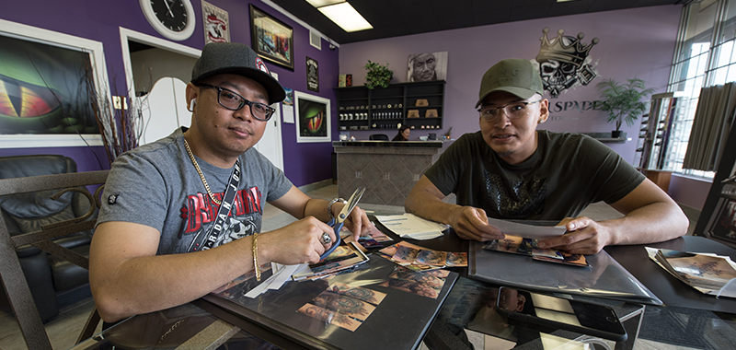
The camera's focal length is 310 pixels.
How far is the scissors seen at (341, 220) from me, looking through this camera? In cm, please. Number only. 50.9
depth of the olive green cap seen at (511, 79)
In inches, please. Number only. 29.1
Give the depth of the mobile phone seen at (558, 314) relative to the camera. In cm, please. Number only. 41.0
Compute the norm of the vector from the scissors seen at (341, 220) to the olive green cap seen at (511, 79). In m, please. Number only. 0.542
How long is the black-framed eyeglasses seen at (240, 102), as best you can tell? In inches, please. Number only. 6.0
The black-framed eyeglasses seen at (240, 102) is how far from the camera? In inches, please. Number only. 23.2
